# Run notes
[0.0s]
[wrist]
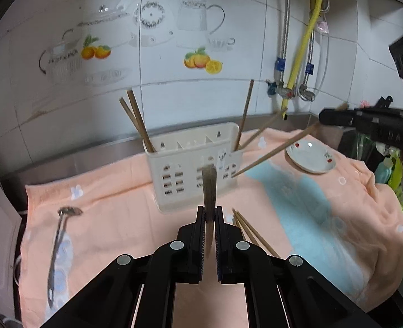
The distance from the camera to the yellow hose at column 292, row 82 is 46.7 centimetres.
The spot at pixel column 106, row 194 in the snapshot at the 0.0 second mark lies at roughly 35.9 centimetres from the camera.
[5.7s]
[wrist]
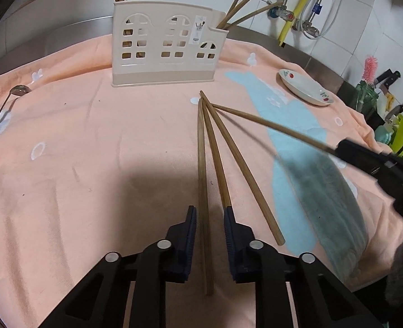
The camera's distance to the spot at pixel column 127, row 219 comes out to 12.1 centimetres.
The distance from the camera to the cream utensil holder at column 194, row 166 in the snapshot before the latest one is 30.3 centimetres.
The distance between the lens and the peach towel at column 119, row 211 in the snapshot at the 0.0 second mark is 33.2 centimetres.
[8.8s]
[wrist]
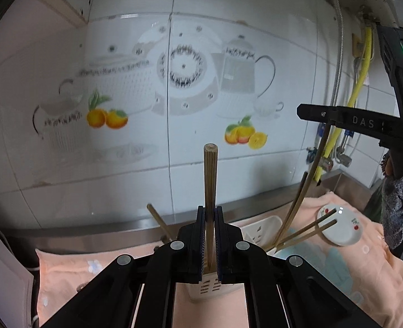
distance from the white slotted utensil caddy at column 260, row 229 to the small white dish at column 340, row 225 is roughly 36.7 centimetres
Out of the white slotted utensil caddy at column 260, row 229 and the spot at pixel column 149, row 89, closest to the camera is the spot at pixel column 149, row 89.
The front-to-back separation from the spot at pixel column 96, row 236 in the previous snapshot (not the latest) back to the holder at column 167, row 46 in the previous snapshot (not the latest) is 10.9 centimetres.
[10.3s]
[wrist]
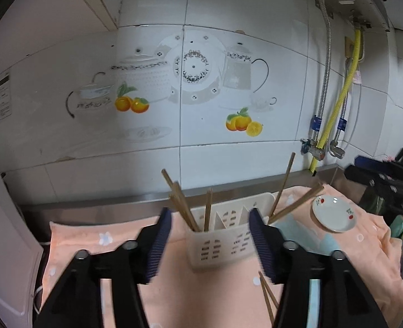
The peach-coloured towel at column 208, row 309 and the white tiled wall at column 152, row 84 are 43.6 centimetres apart.
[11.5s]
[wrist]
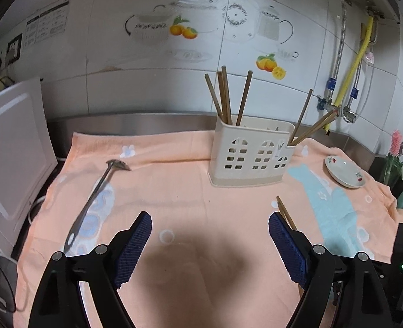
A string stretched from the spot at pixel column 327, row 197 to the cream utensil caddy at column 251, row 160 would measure 26.1 centimetres.
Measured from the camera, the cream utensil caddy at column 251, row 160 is 34.6 centimetres away.
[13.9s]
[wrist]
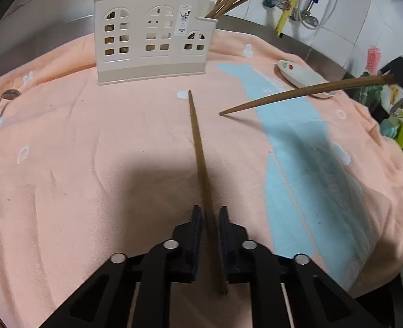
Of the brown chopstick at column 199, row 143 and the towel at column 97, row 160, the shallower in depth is the towel.
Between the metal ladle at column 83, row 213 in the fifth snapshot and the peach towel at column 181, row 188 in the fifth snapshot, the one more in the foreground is the metal ladle.
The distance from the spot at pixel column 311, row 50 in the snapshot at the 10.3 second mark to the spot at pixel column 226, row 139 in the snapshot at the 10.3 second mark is 36.5 centimetres.
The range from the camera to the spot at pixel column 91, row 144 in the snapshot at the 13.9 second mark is 14.6 centimetres.
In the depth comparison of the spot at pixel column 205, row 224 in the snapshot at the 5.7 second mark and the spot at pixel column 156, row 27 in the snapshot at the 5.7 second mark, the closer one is the spot at pixel column 205, row 224 in the snapshot at the 5.7 second mark.
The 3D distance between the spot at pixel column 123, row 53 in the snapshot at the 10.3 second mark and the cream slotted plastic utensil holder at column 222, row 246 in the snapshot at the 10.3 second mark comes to 39.8 centimetres.
